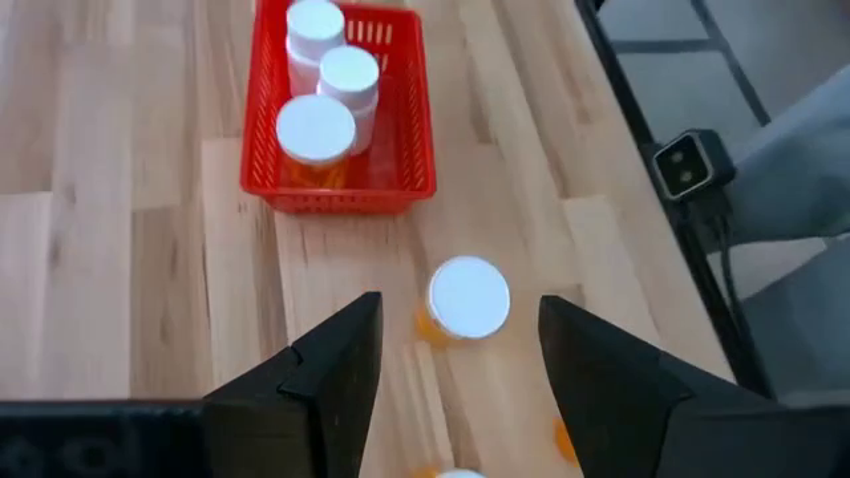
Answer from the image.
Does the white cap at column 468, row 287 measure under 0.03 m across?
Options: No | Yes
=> No
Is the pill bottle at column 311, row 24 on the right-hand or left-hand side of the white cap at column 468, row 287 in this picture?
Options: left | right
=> left
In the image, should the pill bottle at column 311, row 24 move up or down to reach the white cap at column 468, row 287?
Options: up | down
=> down
